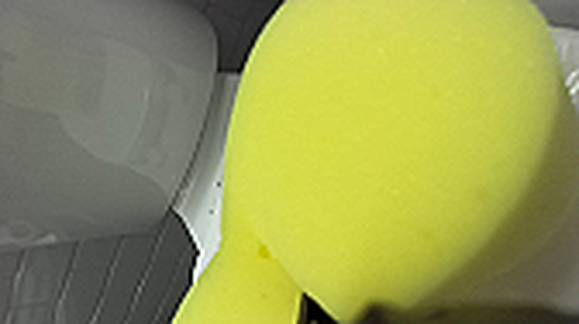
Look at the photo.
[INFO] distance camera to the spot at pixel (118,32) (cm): 31.6
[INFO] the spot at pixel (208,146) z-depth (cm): 39.5
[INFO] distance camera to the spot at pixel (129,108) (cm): 33.7
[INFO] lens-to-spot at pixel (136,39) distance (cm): 32.8
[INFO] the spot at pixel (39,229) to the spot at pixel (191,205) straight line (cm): 17.4
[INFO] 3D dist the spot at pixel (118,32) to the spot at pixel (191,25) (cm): 8.5
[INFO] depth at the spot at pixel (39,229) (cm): 35.2
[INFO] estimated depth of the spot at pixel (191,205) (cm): 41.9
